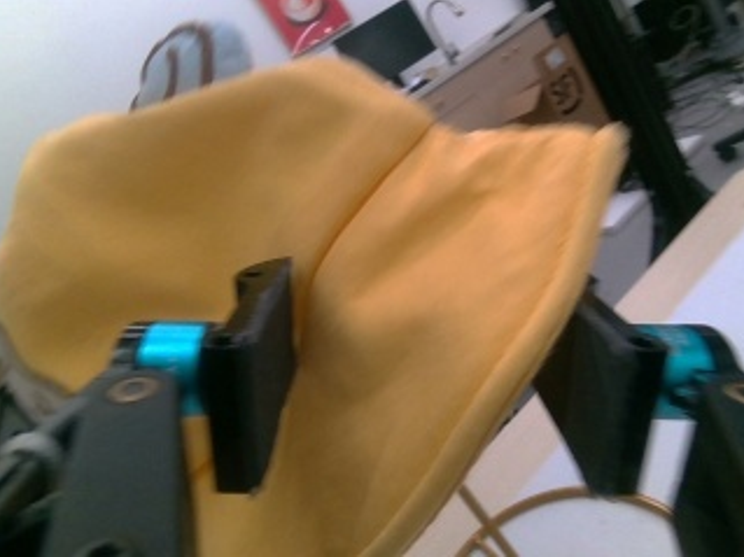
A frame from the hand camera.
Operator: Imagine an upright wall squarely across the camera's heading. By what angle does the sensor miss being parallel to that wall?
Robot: 14°
